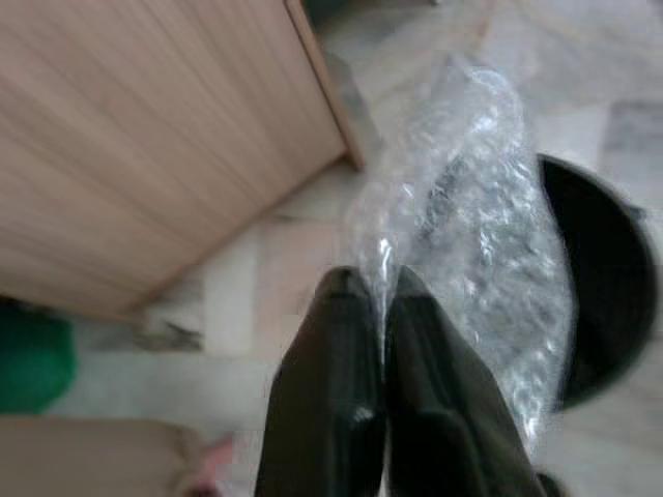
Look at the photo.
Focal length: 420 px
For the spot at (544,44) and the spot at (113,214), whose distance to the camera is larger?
The spot at (544,44) is further.
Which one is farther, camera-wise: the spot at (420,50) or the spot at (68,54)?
The spot at (420,50) is the farther one.
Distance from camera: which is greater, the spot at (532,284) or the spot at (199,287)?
the spot at (199,287)
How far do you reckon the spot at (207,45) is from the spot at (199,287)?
Best guess: 51.3 centimeters.
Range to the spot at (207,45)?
48.1 centimeters.
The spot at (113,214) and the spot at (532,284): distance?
They're about 61.1 centimeters apart.
